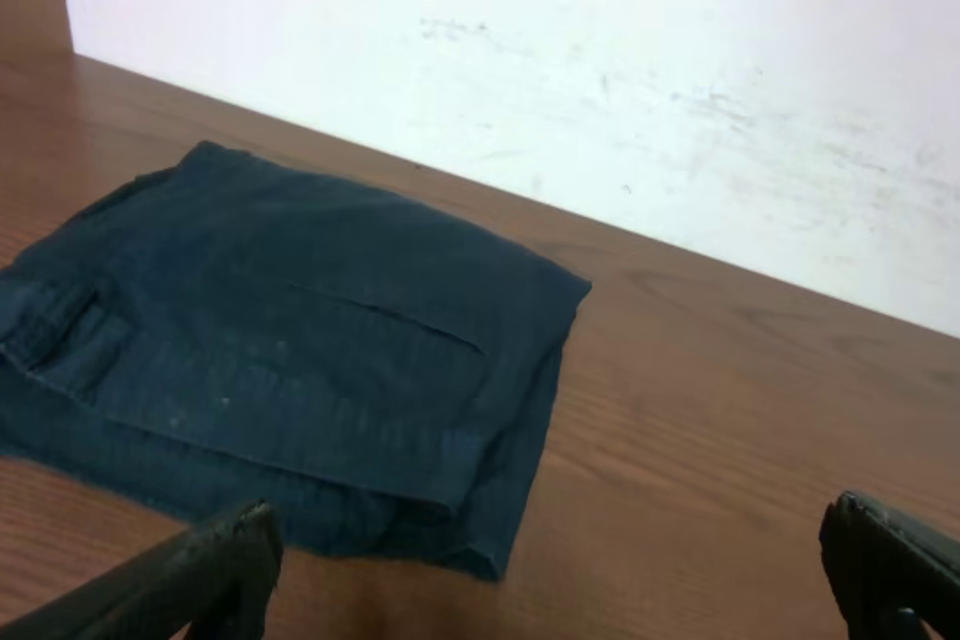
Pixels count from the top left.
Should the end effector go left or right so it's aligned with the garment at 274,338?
My answer: left.
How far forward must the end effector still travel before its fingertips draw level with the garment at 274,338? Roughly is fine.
17 cm along the approach axis.
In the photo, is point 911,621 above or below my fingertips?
In the photo, point 911,621 is below the fingertips.
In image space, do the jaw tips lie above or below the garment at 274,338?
In the image, the jaw tips are below the garment at 274,338.
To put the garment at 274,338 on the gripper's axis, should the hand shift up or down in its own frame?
Move the gripper down.
